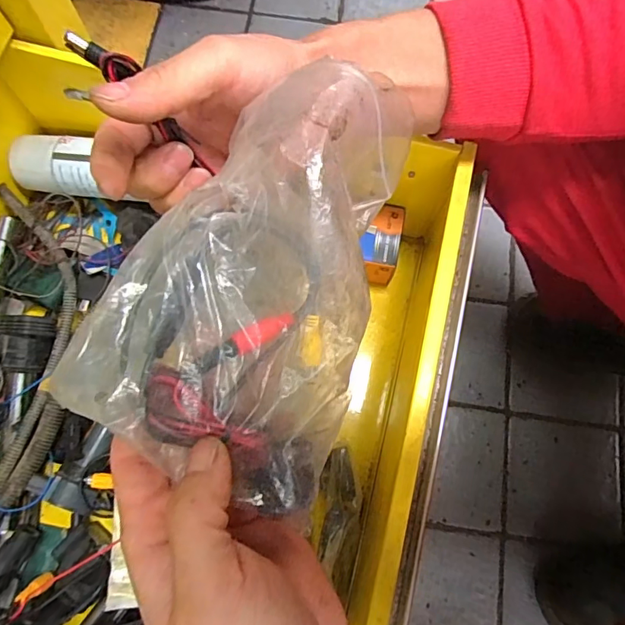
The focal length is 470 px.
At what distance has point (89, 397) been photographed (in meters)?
0.180

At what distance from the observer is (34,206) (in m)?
0.465

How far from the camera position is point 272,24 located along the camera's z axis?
2.758 feet

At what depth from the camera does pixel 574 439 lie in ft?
2.140

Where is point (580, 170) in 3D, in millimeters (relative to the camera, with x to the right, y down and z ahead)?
(202, -107, 357)

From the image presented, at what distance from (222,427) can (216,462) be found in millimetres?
19

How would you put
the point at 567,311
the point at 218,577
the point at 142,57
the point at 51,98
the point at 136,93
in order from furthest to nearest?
the point at 142,57 → the point at 567,311 → the point at 51,98 → the point at 136,93 → the point at 218,577

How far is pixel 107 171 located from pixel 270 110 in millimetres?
93

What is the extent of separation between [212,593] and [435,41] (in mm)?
308

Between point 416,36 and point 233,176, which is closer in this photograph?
point 233,176

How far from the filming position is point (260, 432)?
0.688ft

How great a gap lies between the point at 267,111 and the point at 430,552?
1.962ft

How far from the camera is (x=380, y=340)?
46.6 cm

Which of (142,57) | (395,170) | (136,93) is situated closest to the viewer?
(136,93)

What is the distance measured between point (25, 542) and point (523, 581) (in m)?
0.576

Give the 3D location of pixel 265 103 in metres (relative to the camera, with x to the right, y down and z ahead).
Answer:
(-0.021, -0.096, 0.218)

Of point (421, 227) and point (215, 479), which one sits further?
point (421, 227)

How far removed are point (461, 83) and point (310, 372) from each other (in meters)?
0.207

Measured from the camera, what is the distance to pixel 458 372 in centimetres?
67.2

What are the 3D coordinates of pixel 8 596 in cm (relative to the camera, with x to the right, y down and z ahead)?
(-23.5, 22.0, 36.6)

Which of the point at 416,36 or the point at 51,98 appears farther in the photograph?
the point at 51,98

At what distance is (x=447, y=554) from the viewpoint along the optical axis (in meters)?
0.617

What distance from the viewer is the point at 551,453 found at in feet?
2.120
